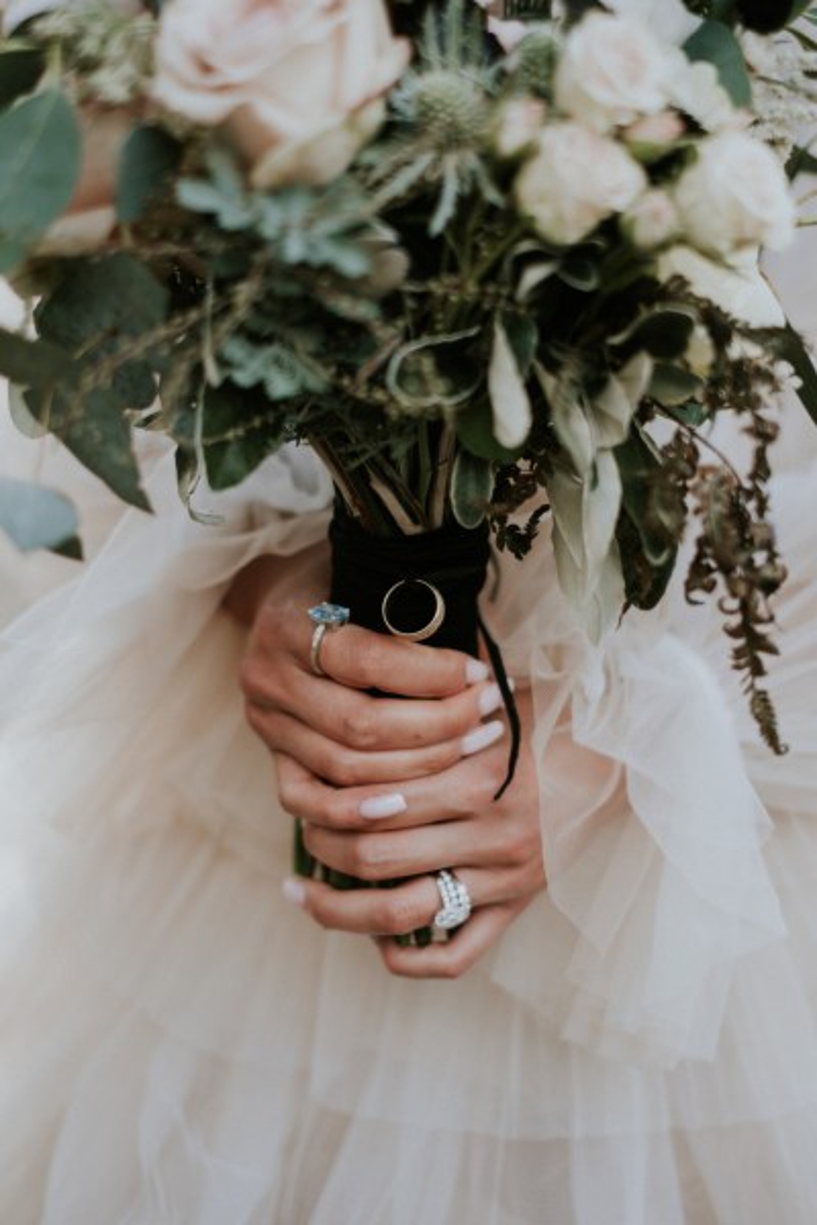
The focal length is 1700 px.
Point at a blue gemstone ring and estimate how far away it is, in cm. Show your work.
Pixel: (321, 627)
Edge pixels: (315, 674), (331, 605)
Size in pixels = √((331 − 315)² + (674 − 605)²) = 71 px
True size ≈ 2.5 cm
Distance from the camera = focal length × true size / size in pixels = 1700 × 2.5 / 71 = 59.9 cm
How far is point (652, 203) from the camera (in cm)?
43.4
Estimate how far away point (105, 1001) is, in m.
0.664
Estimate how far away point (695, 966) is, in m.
0.571
